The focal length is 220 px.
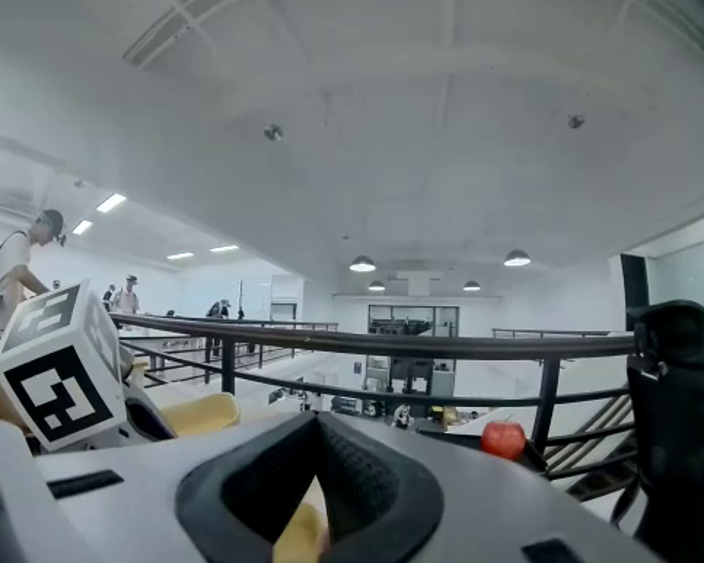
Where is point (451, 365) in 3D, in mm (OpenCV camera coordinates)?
(3546, 2861, 7218)

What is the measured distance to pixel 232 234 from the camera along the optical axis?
296.8 cm

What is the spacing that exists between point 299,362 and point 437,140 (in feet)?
15.799

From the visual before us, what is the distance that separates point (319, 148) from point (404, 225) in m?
2.592

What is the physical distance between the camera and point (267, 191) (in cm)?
328.4

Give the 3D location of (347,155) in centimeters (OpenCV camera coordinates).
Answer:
(-2.6, -184.6, 304.1)

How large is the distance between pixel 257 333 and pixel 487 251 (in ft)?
20.293

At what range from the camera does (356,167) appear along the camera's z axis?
3257 mm

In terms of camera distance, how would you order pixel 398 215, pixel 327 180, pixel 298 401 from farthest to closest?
pixel 298 401 > pixel 398 215 > pixel 327 180

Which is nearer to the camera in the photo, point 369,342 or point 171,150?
point 369,342

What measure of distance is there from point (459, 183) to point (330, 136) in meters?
2.257

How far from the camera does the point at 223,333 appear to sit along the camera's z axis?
3.044 feet

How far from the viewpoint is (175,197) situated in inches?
79.56

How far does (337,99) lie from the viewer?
2220 millimetres

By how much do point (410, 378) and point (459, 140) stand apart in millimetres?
6893

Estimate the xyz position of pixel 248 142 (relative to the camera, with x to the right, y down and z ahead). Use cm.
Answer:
(-134.6, -195.0, 257.3)

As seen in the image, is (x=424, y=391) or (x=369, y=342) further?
(x=424, y=391)

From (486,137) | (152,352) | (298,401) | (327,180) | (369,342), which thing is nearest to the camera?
(369,342)

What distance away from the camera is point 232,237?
2978mm

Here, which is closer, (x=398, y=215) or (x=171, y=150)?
(x=171, y=150)

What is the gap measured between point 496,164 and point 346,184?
94.97 inches

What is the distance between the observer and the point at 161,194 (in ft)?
6.049

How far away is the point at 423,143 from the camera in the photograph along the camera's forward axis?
2.844 meters
